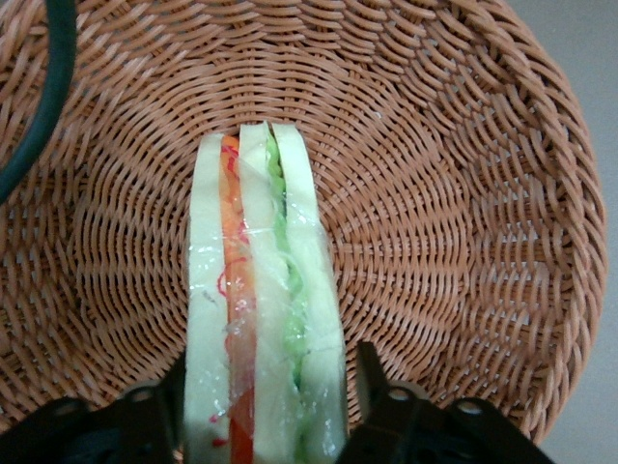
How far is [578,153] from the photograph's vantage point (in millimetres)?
153

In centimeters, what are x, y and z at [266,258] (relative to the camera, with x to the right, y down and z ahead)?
(-1.7, 0.8, 13.7)

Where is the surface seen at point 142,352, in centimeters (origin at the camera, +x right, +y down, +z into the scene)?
(-9.3, 6.3, 20.5)

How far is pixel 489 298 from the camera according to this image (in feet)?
0.638

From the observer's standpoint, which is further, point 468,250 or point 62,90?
point 468,250

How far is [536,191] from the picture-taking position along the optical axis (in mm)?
167

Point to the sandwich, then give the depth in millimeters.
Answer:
(262, 291), 131 millimeters

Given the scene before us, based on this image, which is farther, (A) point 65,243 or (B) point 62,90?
(A) point 65,243

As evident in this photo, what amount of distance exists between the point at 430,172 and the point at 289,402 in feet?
0.440

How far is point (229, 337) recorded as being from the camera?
125 mm

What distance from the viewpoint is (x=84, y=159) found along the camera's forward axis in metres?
0.193

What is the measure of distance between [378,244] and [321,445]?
105 mm

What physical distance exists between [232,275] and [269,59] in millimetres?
118

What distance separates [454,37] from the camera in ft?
0.517

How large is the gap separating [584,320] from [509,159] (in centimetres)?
7.8

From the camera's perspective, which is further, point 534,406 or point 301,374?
point 534,406

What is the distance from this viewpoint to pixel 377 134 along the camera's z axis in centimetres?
19.4

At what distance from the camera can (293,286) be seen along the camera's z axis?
0.135 m
